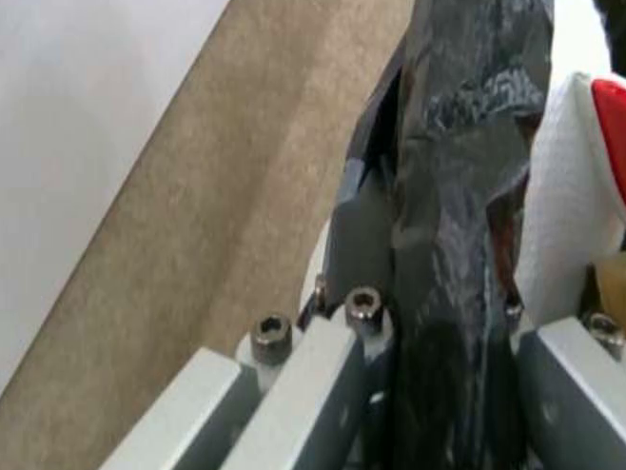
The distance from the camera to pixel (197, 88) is 59.0cm.
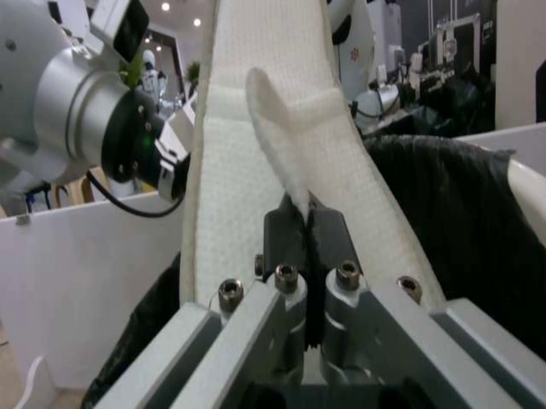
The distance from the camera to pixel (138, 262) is 61.0cm.
